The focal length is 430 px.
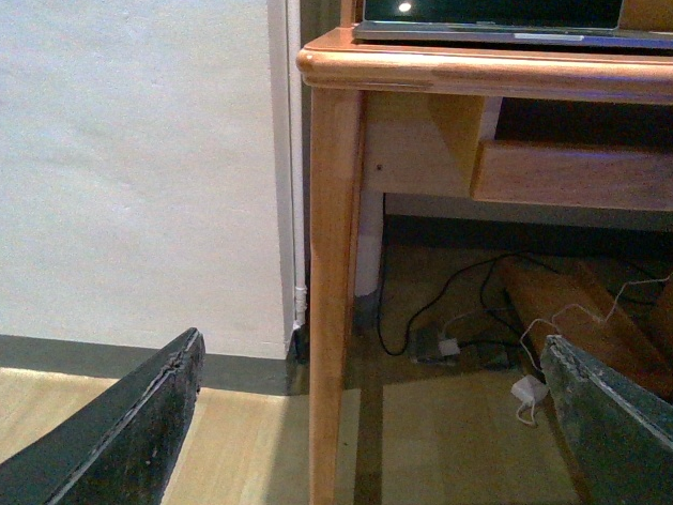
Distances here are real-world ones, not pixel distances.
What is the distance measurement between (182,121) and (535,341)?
0.890 metres

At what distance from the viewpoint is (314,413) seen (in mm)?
534

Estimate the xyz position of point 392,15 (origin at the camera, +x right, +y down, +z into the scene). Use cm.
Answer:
(6.7, -28.5, 51.5)

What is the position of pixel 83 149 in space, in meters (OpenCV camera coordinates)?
(-0.415, -0.170, 0.697)

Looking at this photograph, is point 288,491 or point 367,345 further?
point 367,345

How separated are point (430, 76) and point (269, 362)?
0.736 metres

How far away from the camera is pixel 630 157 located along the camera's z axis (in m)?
0.324

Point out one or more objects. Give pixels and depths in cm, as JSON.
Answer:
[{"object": "table leg", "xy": [332, 294], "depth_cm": 43.5}, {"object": "white plug", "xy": [526, 391], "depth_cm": 94.0}]

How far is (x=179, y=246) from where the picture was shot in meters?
0.782

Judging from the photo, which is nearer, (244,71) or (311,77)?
(311,77)

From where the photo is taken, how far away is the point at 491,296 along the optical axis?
49.48 inches

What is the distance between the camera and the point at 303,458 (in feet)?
2.692

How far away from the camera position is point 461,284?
4.317 feet

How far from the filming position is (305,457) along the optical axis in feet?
2.699

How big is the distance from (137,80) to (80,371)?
695mm

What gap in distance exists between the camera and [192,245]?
30.66 inches

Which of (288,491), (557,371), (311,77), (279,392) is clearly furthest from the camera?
(279,392)

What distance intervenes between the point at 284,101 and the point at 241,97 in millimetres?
66
